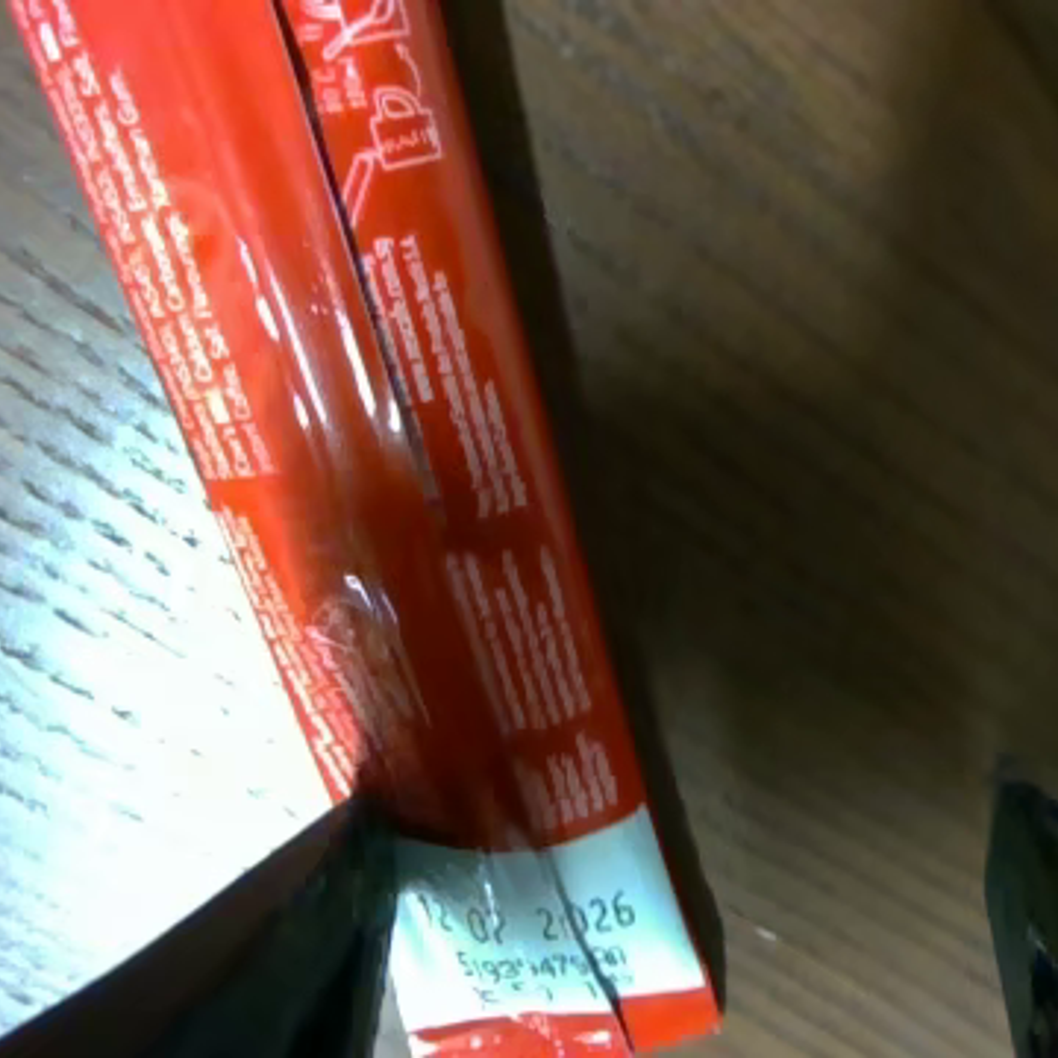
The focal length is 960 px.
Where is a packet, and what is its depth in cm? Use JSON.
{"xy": [260, 119], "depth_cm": 7.0}
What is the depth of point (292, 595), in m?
0.081
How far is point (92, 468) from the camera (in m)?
0.085
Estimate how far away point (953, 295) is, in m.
0.086
